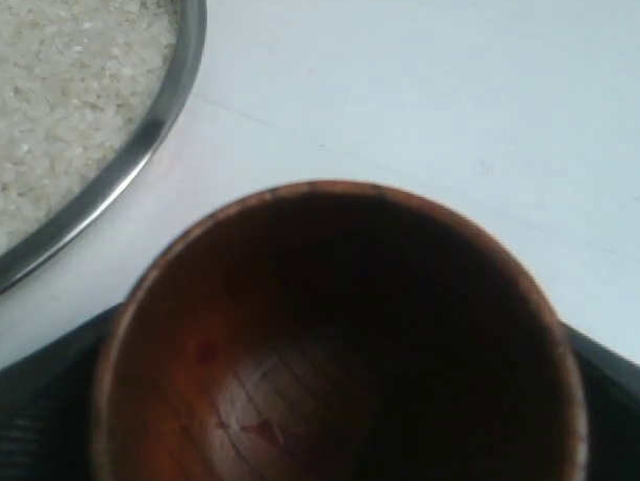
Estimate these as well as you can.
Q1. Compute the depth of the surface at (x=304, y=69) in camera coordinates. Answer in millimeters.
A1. 204 mm, roughly.

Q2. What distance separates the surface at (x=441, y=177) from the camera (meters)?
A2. It's roughly 0.183 m from the lens.

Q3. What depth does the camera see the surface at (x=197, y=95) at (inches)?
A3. Its depth is about 7.6 in.

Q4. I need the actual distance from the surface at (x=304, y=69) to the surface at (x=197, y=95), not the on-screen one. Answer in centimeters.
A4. Around 4.4 cm, point to point.

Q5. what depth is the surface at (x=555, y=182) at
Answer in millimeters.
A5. The camera is 186 mm from the surface at (x=555, y=182).

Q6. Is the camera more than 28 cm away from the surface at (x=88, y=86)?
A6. No

